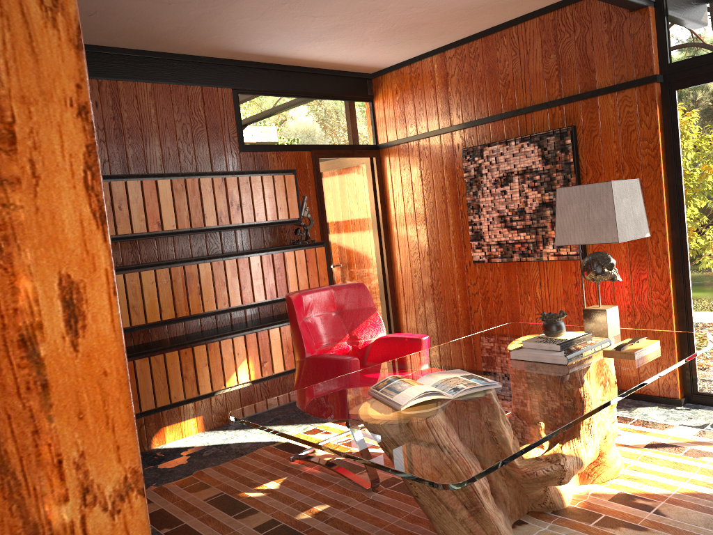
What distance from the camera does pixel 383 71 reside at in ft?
17.1

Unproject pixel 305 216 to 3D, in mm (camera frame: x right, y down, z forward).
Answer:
(-382, -382, 4609)

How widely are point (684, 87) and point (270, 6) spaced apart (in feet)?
7.93

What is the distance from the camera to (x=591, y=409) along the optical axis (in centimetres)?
196

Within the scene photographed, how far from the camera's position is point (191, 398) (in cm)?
390

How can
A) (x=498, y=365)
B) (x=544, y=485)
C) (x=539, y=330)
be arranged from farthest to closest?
1. (x=539, y=330)
2. (x=498, y=365)
3. (x=544, y=485)

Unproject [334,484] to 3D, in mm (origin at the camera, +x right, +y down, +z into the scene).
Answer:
(-111, 1102, 3136)

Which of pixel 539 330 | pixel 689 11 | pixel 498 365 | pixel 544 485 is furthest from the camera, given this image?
pixel 689 11

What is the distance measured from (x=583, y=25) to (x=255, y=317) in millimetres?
2955

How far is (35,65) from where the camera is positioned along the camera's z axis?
1.49ft

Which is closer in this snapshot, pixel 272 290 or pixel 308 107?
pixel 272 290

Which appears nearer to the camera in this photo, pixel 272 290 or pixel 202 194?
pixel 202 194

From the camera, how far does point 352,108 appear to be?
5.24 metres

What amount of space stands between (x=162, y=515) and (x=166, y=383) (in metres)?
0.93

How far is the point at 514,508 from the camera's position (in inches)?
100

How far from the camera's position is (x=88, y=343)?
474 millimetres

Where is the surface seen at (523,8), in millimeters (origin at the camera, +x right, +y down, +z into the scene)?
(1094, -1690, 4034)

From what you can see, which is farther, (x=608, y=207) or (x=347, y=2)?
(x=347, y=2)

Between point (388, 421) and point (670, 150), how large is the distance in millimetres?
2652

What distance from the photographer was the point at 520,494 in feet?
8.37

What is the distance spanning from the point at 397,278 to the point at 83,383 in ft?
16.4

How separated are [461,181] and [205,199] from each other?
6.46ft

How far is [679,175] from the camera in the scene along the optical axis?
11.9 ft
